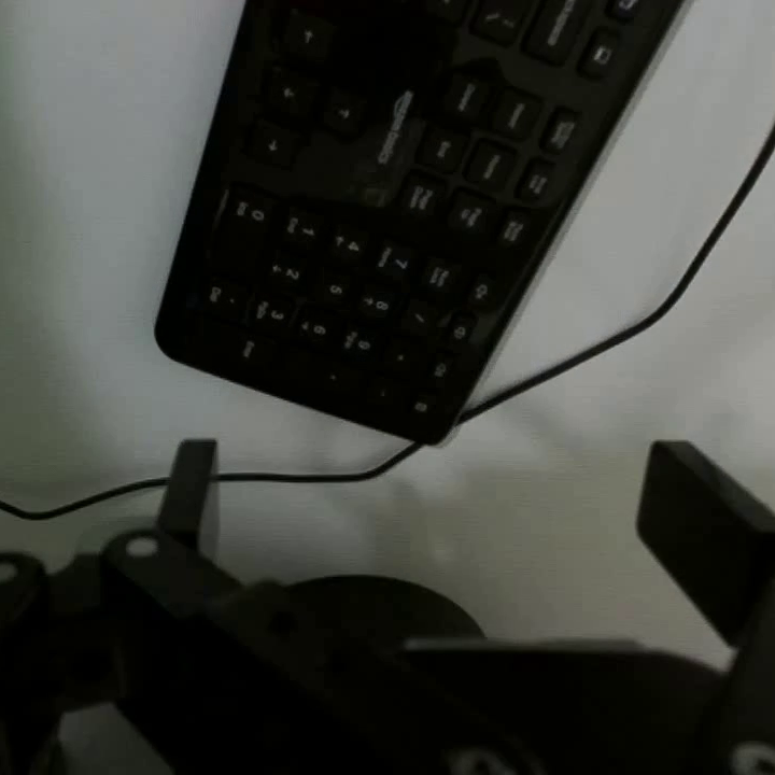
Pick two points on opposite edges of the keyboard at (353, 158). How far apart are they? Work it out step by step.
Real size ~ 13.6 cm
Edges: (215, 114), (563, 225)
Apparent size = sqrt((563 - 215)**2 + (225 - 114)**2) = 365 px
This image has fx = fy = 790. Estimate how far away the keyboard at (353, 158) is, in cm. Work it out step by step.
Depth = focal length * real size / apparent size = 790 * 13.6 / 365 = 29.4 cm
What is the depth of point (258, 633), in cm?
8.9
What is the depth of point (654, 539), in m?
0.156
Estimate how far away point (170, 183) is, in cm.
30.9
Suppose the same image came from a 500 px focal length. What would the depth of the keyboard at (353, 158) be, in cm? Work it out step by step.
Depth = focal length * real size / apparent size = 500 * 13.6 / 365 = 18.6 cm
